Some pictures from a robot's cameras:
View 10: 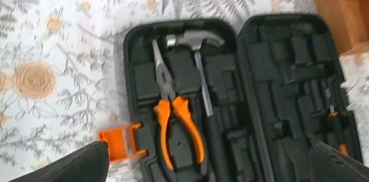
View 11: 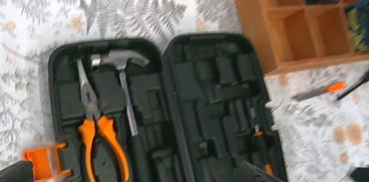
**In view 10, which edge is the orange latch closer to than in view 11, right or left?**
right

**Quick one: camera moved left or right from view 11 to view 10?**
left

